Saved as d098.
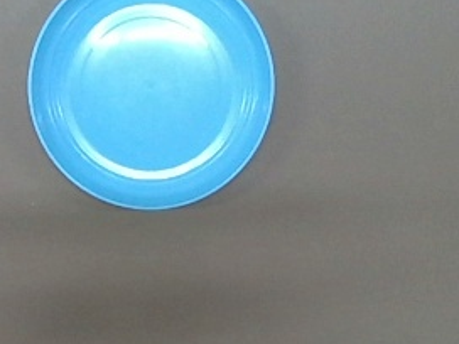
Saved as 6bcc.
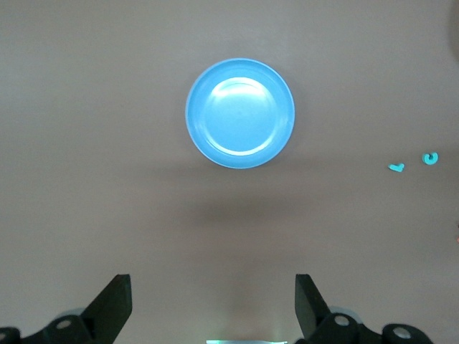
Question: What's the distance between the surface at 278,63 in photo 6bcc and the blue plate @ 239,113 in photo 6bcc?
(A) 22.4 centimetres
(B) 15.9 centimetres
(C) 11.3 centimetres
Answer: C

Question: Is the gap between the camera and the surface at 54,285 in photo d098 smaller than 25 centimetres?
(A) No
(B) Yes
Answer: A

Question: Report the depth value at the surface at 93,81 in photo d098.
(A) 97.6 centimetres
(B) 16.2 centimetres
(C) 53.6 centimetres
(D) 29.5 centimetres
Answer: C

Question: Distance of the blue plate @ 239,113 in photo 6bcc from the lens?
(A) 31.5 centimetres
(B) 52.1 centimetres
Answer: B

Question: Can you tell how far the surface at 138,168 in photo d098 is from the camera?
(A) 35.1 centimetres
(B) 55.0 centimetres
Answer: B

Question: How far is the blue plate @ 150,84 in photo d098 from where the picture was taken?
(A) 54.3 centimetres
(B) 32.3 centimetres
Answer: A

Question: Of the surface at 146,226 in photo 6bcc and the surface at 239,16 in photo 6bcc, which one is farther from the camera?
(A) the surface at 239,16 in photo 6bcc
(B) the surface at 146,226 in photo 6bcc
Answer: B

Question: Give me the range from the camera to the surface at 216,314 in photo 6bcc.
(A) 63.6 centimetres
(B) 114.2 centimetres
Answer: A

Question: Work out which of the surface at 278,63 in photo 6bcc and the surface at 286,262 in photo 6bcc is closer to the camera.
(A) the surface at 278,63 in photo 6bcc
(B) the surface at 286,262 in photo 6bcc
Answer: A

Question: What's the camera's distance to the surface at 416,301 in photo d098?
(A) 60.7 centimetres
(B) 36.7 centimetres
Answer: A

